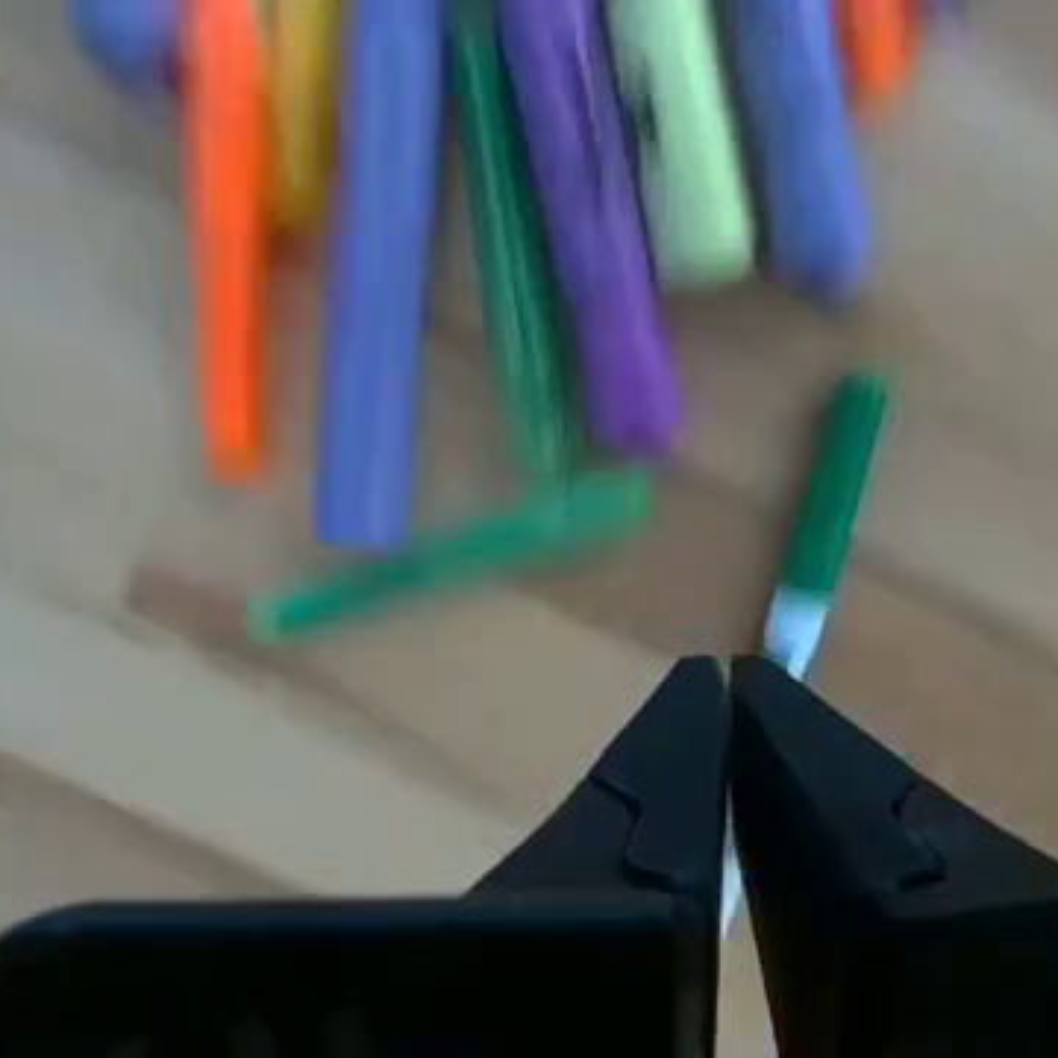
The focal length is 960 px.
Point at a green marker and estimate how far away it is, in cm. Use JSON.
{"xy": [586, 512], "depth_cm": 18.7}
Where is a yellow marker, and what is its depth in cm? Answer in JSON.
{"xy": [301, 121], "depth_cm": 16.7}
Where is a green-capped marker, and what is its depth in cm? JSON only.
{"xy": [521, 310], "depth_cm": 17.7}
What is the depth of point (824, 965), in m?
0.067
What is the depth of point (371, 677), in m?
0.204
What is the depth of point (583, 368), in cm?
17.7
